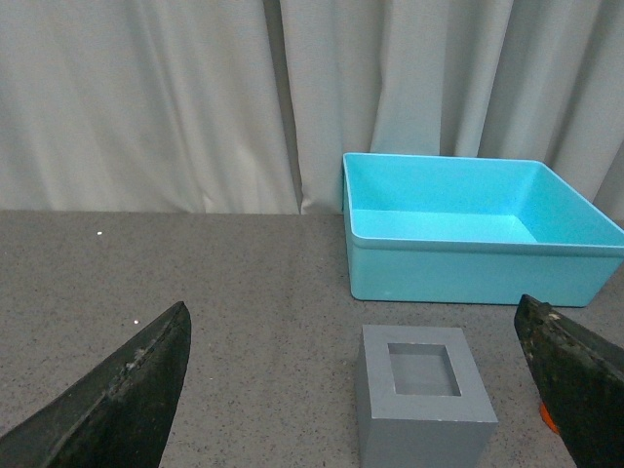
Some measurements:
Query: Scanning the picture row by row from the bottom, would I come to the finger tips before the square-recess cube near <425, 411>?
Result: no
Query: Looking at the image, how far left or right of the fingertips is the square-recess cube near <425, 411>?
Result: right by 73 mm
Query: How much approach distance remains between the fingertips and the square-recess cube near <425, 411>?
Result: 102 mm
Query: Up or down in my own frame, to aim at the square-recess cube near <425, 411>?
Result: down
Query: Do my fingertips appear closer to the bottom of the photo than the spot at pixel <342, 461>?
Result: no
